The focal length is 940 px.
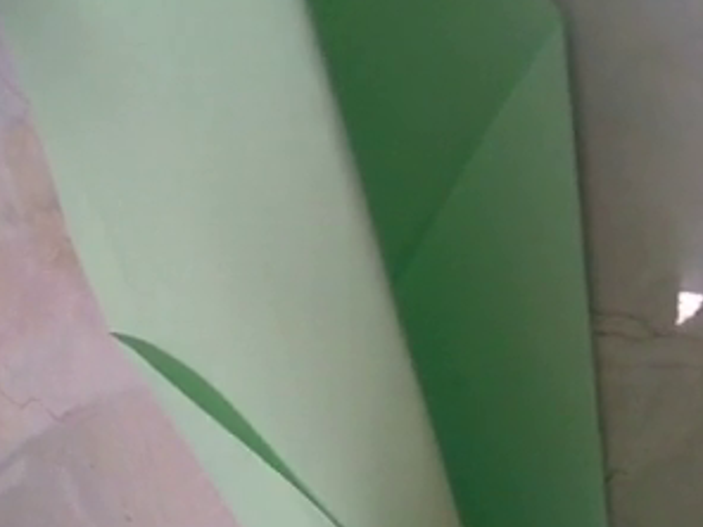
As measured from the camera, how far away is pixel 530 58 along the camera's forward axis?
77 mm

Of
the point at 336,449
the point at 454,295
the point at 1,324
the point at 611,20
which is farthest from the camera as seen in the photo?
the point at 1,324

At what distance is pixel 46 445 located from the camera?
209 mm

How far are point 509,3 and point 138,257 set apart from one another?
0.265ft

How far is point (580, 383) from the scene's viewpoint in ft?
0.277

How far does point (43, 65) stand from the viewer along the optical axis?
14.2 cm

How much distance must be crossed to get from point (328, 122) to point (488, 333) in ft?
0.090

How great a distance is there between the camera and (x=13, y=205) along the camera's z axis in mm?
171

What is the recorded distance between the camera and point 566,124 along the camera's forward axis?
0.252 feet

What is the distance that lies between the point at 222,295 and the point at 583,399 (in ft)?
0.189

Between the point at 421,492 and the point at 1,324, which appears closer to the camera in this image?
the point at 421,492

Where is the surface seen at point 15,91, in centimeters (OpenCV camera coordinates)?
(-5.5, -2.8, 15.2)

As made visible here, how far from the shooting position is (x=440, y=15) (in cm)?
8.3

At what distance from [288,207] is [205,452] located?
2.21 inches

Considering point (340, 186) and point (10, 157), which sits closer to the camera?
point (340, 186)

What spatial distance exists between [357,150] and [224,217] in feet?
0.095

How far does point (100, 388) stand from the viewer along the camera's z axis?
171 millimetres

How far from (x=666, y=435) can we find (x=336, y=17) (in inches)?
1.94

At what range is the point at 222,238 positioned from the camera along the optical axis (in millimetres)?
122

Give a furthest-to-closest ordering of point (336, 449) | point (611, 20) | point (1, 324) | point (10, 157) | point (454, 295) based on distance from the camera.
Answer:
point (1, 324) → point (10, 157) → point (336, 449) → point (454, 295) → point (611, 20)

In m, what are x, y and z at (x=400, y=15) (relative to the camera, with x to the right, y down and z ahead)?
(0.004, -0.022, 0.086)

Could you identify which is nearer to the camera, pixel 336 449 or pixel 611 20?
pixel 611 20

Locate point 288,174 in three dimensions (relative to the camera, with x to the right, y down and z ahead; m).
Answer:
(-0.007, -0.010, 0.107)
